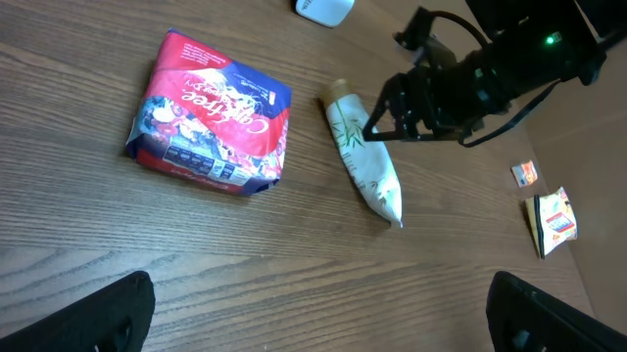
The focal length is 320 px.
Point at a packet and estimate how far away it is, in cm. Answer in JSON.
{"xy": [208, 136], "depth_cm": 27.5}
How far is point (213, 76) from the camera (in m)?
0.295
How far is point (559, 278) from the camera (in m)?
0.714
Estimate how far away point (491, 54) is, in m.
0.278
